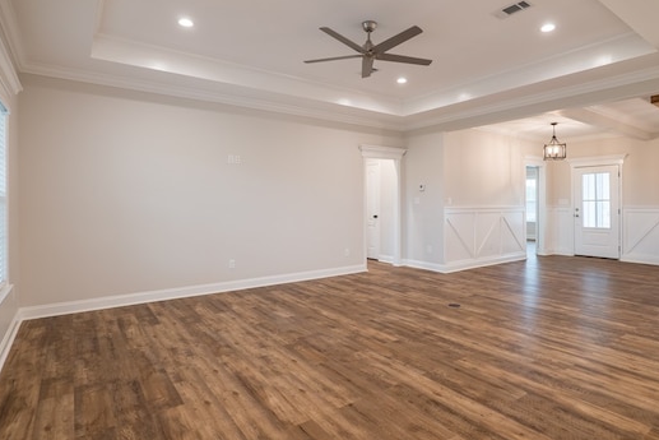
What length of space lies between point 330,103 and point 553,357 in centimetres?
440

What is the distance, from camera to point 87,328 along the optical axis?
415 cm

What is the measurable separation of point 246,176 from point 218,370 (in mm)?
3290

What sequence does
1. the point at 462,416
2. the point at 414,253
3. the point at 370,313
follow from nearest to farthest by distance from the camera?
1. the point at 462,416
2. the point at 370,313
3. the point at 414,253

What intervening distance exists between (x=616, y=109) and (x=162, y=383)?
7.08m

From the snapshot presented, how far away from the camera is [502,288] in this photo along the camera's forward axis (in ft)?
18.0

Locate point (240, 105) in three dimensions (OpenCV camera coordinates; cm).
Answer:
(-127, -166, 566)

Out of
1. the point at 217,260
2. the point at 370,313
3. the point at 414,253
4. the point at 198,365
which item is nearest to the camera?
the point at 198,365

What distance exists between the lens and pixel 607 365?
2.87m

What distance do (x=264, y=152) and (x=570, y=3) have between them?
4226mm

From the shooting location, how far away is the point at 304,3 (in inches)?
133

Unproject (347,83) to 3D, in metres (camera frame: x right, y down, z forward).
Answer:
(0.27, -2.00, 5.61)

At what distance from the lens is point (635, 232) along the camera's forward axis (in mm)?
7743

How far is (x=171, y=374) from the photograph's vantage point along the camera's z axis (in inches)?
118

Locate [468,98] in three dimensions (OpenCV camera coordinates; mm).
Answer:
(2027, -1766, 5470)

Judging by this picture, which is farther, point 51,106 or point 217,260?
point 217,260

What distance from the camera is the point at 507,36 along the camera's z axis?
12.7ft

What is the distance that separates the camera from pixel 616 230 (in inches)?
316

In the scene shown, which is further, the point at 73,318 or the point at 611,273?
the point at 611,273

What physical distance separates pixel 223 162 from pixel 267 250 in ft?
4.75

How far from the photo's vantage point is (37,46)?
3.97 m

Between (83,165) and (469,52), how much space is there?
467 cm

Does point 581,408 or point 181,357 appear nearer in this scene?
point 581,408
